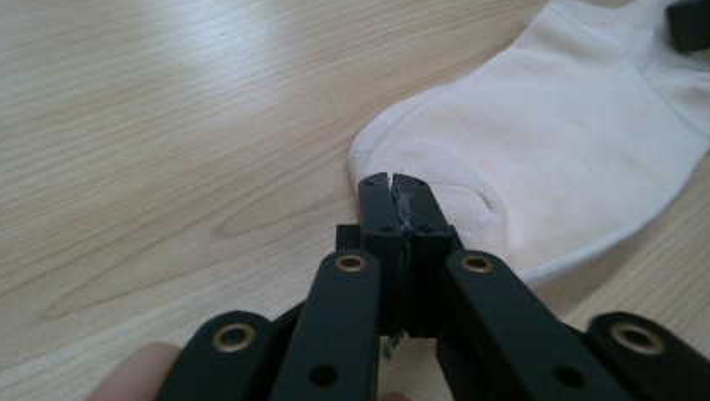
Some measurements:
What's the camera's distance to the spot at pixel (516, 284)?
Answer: Close to 0.067 m.
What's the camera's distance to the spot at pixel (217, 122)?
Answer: Close to 0.142 m.
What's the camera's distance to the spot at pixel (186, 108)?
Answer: Close to 0.144 m.
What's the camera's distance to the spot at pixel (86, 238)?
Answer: Close to 0.113 m.
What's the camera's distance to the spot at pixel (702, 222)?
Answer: Close to 0.134 m.
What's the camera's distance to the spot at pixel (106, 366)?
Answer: Close to 0.095 m.
